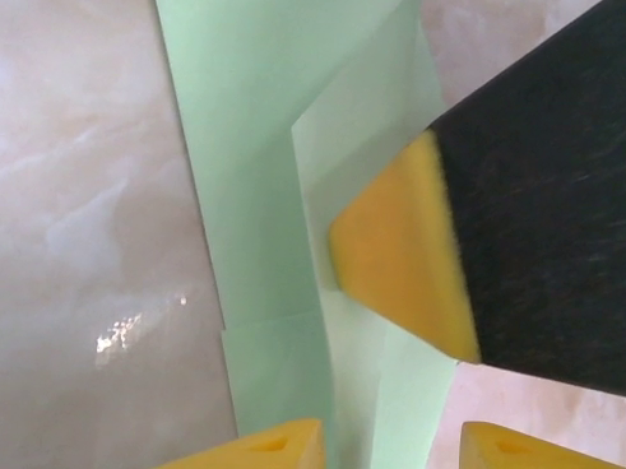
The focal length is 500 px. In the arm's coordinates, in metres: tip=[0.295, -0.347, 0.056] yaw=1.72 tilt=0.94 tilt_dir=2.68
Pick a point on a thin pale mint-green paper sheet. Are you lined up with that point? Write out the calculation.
Thin pale mint-green paper sheet: pixel (305, 82)
Where the gripper would land, going straight down: (293, 432)
Offset right in the picture ≈ -0.004 m
Offset up in the picture ≈ 0.097 m
Picture right, in the arm's axes = (cos(yaw), sin(yaw)) = (cos(1.72), sin(1.72)) = (-0.149, 0.989)
Picture up, in the arm's axes = (-sin(yaw), cos(yaw)) = (-0.989, -0.149)
Move = offset right × picture right + offset up × picture up = -0.004 × (-0.149, 0.989) + 0.097 × (-0.989, -0.149) = (-0.095, -0.018) m
Target = tip + move = (0.295, -0.347) + (-0.095, -0.018) = (0.200, -0.365) m
Length of the move = √((-0.095)² + (-0.018)²) = 0.097 m
Lined up (within 0.02 m)? 0.097 ≥ 0.02, so no
